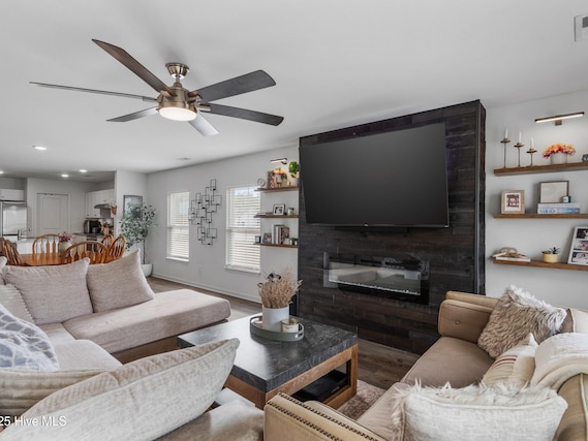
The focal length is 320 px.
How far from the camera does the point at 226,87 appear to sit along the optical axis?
201 centimetres

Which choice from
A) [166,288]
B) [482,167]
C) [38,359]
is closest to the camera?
[38,359]

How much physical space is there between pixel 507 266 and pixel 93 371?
3.33 m

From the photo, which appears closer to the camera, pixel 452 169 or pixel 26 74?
pixel 26 74

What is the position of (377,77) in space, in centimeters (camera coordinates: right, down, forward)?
(66, -112, 251)

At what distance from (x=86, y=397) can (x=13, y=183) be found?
34.3 ft

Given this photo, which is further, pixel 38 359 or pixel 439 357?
pixel 439 357

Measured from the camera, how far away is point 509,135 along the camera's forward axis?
2998mm

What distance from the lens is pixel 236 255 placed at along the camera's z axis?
18.6 feet

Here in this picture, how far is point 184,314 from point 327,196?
195cm

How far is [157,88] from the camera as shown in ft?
6.68

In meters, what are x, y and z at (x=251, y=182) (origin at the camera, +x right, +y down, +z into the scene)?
(-0.69, -0.63, 5.30)

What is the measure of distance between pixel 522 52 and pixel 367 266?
2.39 metres

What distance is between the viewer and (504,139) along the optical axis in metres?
2.93

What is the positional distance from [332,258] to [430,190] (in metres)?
1.48

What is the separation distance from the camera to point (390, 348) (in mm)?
3375

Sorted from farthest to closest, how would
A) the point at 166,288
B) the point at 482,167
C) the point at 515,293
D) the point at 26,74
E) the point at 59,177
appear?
the point at 59,177, the point at 166,288, the point at 482,167, the point at 26,74, the point at 515,293

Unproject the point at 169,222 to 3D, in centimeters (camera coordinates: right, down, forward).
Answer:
(-269, 5, 708)

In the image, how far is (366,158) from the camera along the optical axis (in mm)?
3333

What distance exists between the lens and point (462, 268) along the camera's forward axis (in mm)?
2970

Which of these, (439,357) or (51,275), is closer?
(439,357)

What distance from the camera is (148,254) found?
754cm

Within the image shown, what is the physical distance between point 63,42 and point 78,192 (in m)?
8.49
